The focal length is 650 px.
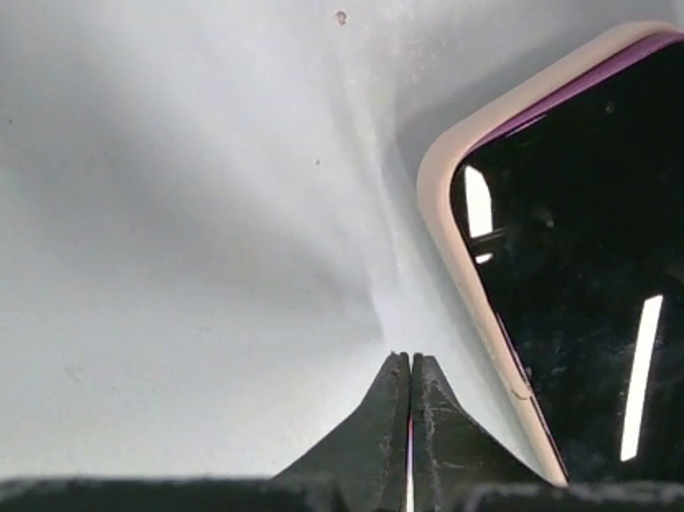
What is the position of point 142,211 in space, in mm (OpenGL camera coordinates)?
(-42, 9, -140)

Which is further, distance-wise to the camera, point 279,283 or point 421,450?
point 279,283

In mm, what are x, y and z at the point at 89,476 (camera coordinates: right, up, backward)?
(-60, -53, -158)

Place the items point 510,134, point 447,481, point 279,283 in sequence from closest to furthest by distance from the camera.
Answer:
point 447,481 → point 510,134 → point 279,283

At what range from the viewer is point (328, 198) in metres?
0.15

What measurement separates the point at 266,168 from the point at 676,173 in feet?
0.30

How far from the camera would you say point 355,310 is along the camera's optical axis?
0.16m

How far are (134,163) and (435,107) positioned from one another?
66mm

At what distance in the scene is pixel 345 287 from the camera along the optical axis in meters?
0.16

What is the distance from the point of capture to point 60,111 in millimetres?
131

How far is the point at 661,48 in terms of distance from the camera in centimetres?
12.9

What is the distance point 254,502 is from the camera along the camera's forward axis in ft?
0.11

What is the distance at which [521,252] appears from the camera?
138 millimetres

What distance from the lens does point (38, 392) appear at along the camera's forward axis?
0.15 metres

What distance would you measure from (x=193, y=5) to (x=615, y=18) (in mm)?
96

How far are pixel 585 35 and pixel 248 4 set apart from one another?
0.08m

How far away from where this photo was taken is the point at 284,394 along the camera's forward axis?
16.2cm

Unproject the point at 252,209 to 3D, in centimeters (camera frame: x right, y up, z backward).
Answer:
(-1.9, 1.0, -14.5)

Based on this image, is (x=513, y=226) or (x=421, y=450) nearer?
(x=421, y=450)

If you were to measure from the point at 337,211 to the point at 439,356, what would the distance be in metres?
0.05

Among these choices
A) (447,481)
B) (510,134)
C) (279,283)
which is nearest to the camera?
(447,481)

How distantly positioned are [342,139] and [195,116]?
1.22 inches

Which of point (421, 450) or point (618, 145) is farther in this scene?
point (618, 145)
